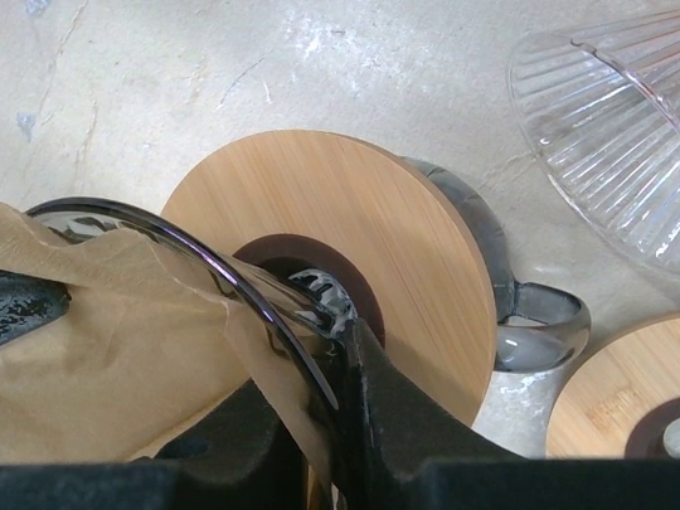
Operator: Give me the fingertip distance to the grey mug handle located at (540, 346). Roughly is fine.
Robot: Around 7 cm.
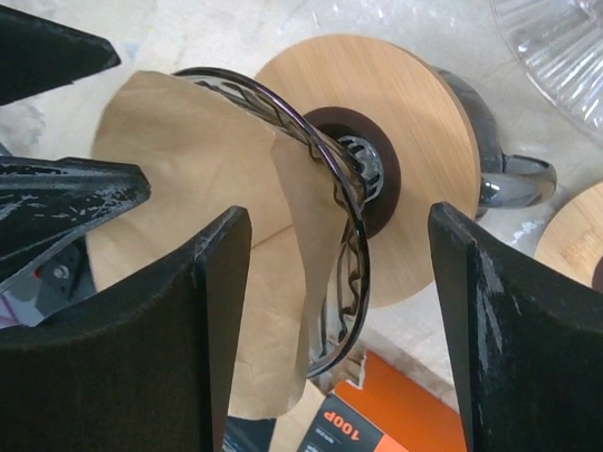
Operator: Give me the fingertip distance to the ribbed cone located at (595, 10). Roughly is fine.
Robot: Around 20 cm.
